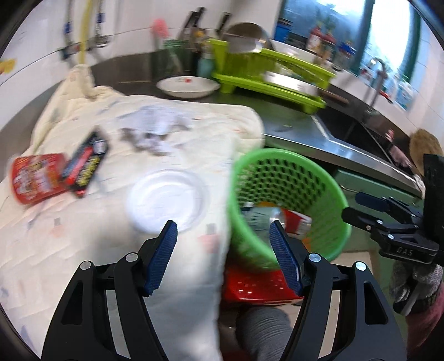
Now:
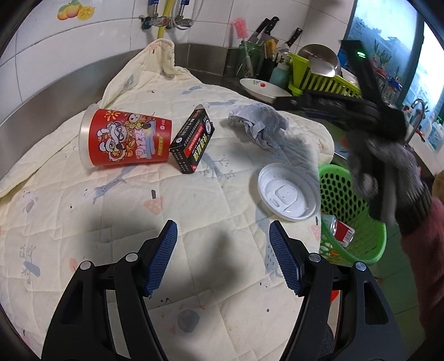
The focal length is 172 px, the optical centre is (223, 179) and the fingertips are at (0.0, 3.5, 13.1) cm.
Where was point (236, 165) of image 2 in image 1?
[121, 180]
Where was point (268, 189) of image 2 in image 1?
[146, 201]
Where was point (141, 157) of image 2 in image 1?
[45, 192]
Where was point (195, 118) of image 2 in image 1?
[84, 143]
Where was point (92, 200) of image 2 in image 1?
[25, 233]
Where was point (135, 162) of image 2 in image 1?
[48, 196]
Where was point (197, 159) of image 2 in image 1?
[83, 183]
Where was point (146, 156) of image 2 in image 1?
[48, 190]
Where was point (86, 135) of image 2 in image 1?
[9, 183]
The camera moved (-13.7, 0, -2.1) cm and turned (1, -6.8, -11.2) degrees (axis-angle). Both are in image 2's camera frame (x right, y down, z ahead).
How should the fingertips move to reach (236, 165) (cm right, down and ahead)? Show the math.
In image 1: (121, 180)
Lens distortion: too large to triangulate
Depth ≈ 25.2 cm
Right of the camera = (x - centre x) × depth / focal length = (236 - 223) × 25.2 / 172 = 1.9 cm
Down from the camera = (y - centre y) × depth / focal length = (165 - 179) × 25.2 / 172 = -2.1 cm
Offset = (right, down, depth) - fingertips = (1.9, -2.1, 25.2) - (0.0, 3.5, 13.1) = (1.9, -5.6, 12.1) cm
Between the fingers? no
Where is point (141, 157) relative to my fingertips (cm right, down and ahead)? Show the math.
In image 1: (45, 192)
Lens distortion: too large to triangulate
Depth ≈ 19.3 cm
Right of the camera ≈ -10.1 cm
Down from the camera ≈ -2.7 cm
Offset = (right, down, depth) - fingertips = (-10.1, -2.7, 19.3) - (0.0, 3.5, 13.1) = (-10.1, -6.2, 6.2) cm
Between the fingers? no
